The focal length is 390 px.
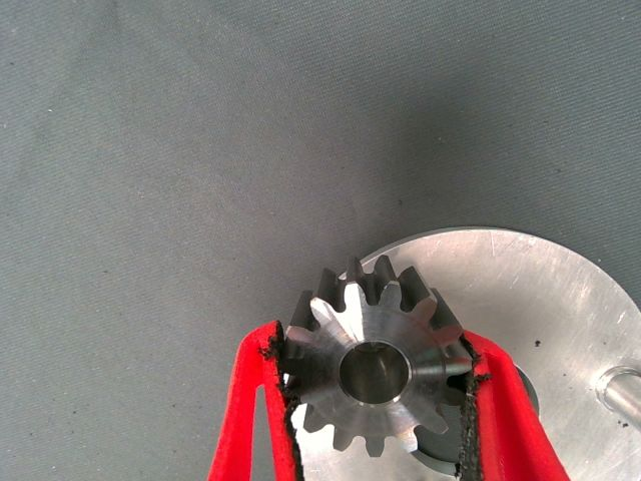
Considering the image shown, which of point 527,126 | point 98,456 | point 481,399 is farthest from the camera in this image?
point 98,456

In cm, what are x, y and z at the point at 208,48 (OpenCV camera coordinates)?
(-3.8, -6.3, 12.4)

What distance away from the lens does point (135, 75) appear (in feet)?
0.415

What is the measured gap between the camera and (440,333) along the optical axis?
0.271 feet

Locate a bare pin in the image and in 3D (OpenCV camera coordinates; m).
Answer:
(626,385), at (0.104, 0.049, 0.134)

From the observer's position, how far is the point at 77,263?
14.0 cm

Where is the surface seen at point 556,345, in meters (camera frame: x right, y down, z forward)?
(0.079, 0.035, 0.134)

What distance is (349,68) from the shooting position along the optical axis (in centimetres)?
12.4

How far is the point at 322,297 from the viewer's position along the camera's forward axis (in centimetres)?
8.5

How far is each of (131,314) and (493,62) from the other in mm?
152

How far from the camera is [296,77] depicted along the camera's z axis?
12.5 centimetres

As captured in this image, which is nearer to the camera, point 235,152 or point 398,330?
point 398,330

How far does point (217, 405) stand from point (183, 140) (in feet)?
0.326

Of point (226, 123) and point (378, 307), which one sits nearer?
point (378, 307)

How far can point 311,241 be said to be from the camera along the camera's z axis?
13.6 centimetres

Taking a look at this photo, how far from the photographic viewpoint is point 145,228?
5.40 inches

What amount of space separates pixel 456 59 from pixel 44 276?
0.162m

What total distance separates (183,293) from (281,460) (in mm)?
89
